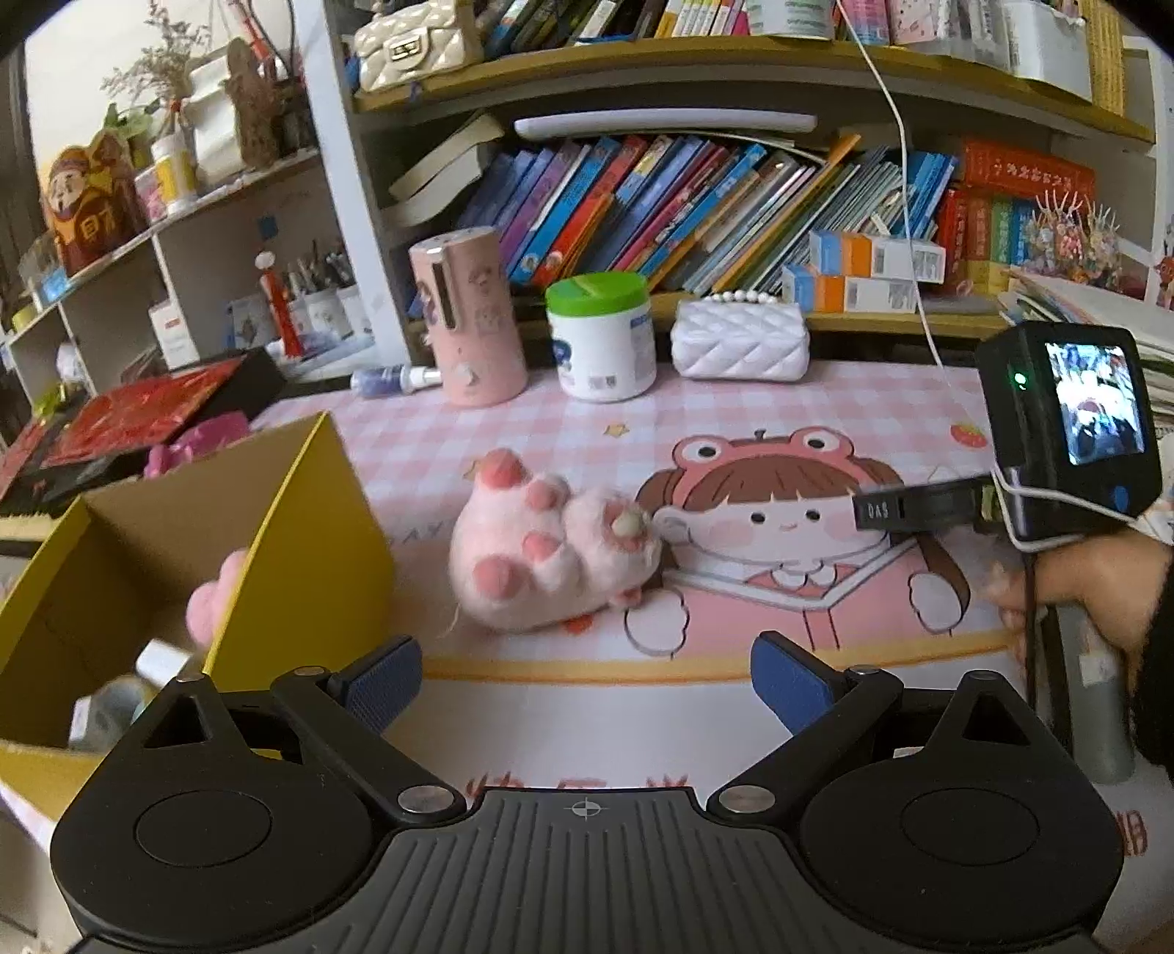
distance camera the cartoon desk mat @ x=734, y=441
Answer in centimeters. Answer in a sentence.
Answer:
The distance between the lens and the cartoon desk mat @ x=734, y=441 is 41.2 cm.
Can you tell me which is farther away, the open yellow cardboard box @ x=294, y=544 or the white quilted purse @ x=742, y=342? Answer in a sentence.
Answer:
Between the open yellow cardboard box @ x=294, y=544 and the white quilted purse @ x=742, y=342, the object deeper in the scene is the white quilted purse.
Jaw opening for the green-lidded white tub @ x=602, y=338 in centimeters? Answer in a sentence.
Answer:
The green-lidded white tub @ x=602, y=338 has a width of 8.9 cm.
Of the two, the pink tumbler @ x=474, y=316 and the pink plush paw @ x=543, y=550, which is closest to the camera? Answer in a sentence.
Answer:
Depth-wise, of the pink tumbler @ x=474, y=316 and the pink plush paw @ x=543, y=550, the nearer is the pink plush paw.
